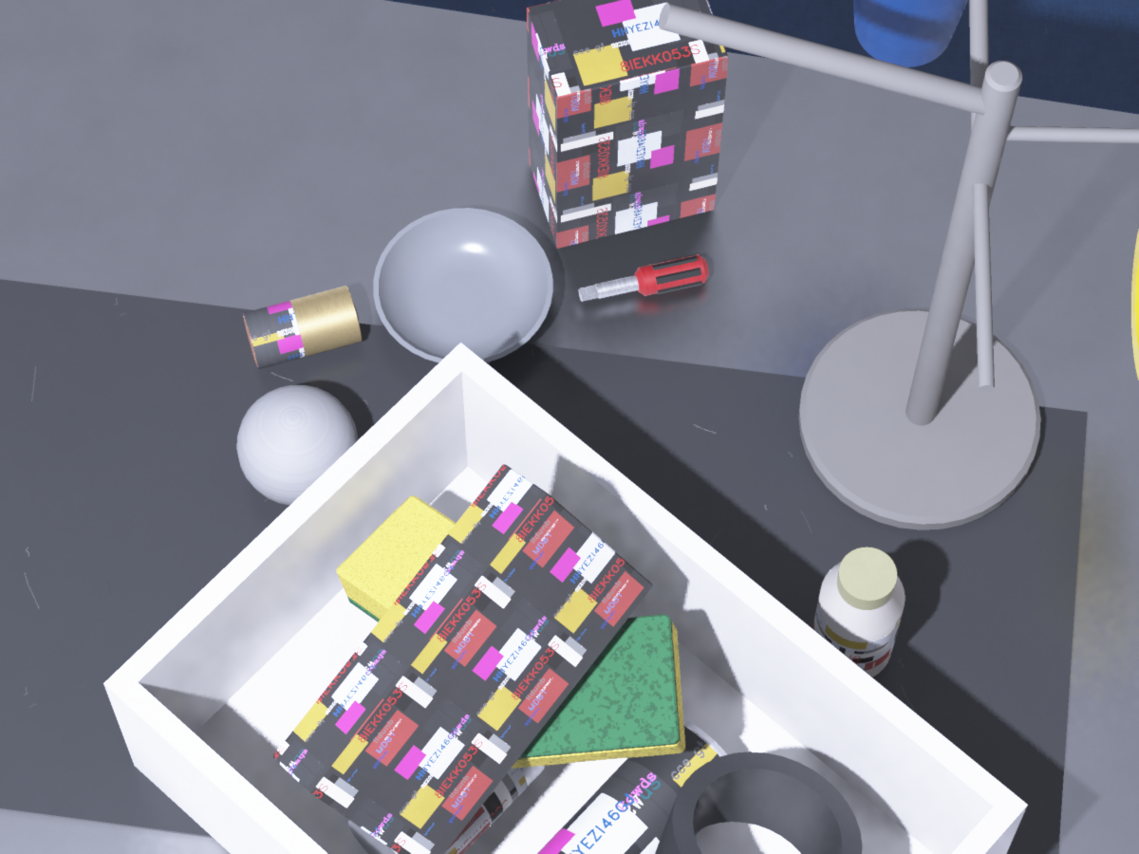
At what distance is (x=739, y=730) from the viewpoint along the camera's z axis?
159.0cm

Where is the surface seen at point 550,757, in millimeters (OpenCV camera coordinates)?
(-10, 165, 1475)

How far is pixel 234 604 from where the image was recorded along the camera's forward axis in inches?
59.57

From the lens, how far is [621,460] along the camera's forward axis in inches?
65.52

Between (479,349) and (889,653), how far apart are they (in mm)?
293

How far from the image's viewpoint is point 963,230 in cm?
146.5

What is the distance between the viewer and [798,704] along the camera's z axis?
154.6 centimetres

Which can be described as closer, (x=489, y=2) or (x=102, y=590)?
(x=102, y=590)

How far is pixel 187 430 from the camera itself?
1671mm

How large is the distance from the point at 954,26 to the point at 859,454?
0.823ft

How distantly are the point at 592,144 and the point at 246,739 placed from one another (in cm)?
37.6

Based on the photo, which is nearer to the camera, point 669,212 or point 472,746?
point 472,746

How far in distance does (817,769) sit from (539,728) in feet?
0.64

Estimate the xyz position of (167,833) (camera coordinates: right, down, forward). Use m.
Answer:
(-0.213, 0.215, 1.569)

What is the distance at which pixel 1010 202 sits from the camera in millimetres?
1743

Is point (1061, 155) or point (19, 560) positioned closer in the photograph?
point (19, 560)

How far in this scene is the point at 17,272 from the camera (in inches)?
67.67
